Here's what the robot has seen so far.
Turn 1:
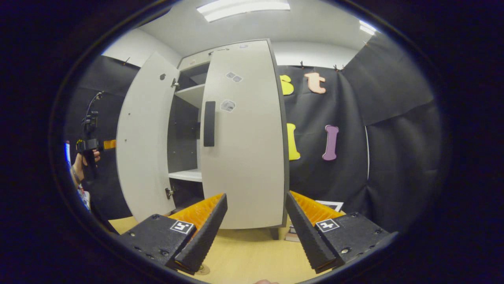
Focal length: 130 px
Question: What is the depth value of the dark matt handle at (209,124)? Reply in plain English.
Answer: As far as I can tell, the dark matt handle at (209,124) is 13.7 in from the camera.

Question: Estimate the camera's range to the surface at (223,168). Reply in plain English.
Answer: From where the picture was taken, the surface at (223,168) is about 14.3 in away.

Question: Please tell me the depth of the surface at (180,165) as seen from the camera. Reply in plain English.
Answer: The depth of the surface at (180,165) is 22.9 in.

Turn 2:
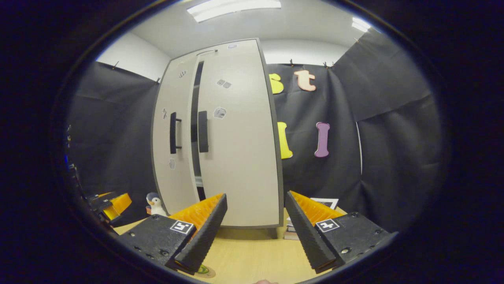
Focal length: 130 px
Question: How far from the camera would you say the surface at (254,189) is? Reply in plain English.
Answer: From where the picture was taken, the surface at (254,189) is about 14.7 in away.

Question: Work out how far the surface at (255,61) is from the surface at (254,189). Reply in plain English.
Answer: Measured in 3D, the distance from the surface at (255,61) to the surface at (254,189) is 21.3 in.

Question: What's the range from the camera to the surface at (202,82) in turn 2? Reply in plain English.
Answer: The surface at (202,82) in turn 2 is at a depth of 16.0 in.

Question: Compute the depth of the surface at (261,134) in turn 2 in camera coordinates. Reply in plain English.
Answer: The camera is separated from the surface at (261,134) in turn 2 by 15.0 in.

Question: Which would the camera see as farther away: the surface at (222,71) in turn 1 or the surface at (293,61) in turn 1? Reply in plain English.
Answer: Checking the surface at (222,71) in turn 1 against the surface at (293,61) in turn 1, the farther from the camera turns out to be the surface at (293,61) in turn 1.

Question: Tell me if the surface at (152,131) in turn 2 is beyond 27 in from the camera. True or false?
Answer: False.

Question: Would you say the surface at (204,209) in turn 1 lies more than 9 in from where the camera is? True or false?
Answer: False.

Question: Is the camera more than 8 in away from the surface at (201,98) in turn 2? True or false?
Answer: True.

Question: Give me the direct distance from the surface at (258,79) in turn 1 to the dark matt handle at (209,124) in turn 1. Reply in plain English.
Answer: In the real scene, the surface at (258,79) in turn 1 and the dark matt handle at (209,124) in turn 1 are separated by 9.6 in, point to point.

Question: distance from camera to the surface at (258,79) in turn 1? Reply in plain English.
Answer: From where the picture was taken, the surface at (258,79) in turn 1 is about 15.3 in away.

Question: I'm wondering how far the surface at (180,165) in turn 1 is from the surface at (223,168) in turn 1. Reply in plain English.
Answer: The estimated distance from the surface at (180,165) in turn 1 to the surface at (223,168) in turn 1 is 14.7 in.

